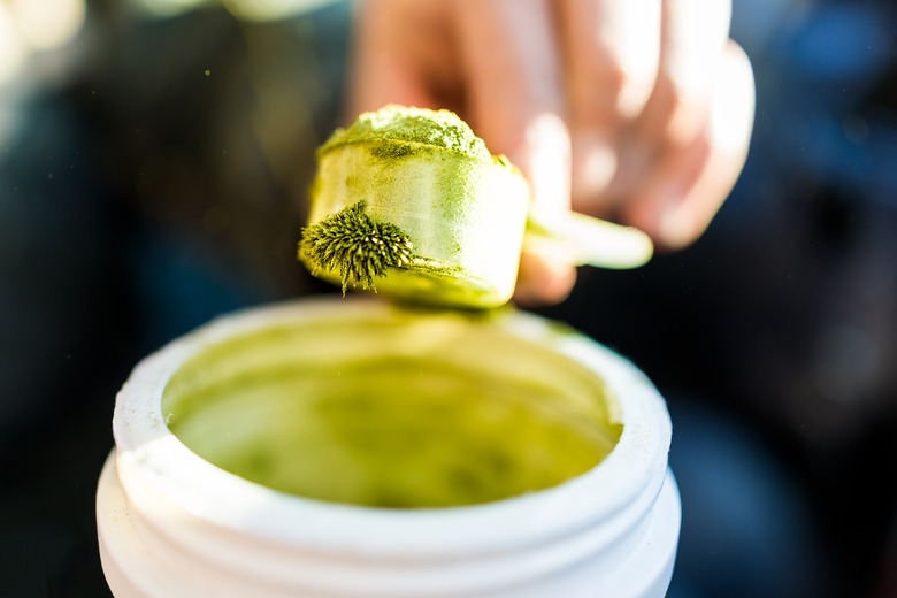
What's the straight distance from the surface at x=455, y=188 over to the plastic scoop seen at x=437, y=213 in centimeters?
0.5 cm

Give an estimate of the distance between the surface at x=392, y=363 and the surface at x=675, y=18.
[A] 10.7 cm
[B] 5.5 cm
[A]

Estimate the distance between the camera and the plastic scoop seen at x=437, y=213.
[A] 48.2 cm
[B] 94.4 cm
[C] 12.6 cm
[D] 24.6 cm
[C]

Camera distance of the surface at x=455, y=188?
[A] 78.1 cm
[B] 12.7 cm
[C] 42.6 cm
[D] 23.2 cm
[B]

What's the camera's distance to the surface at x=392, y=363?
[A] 39.8 cm
[B] 18.7 cm
[B]

i need the depth for the surface at x=675, y=18
[A] 37.2 cm
[B] 18.0 cm
[B]

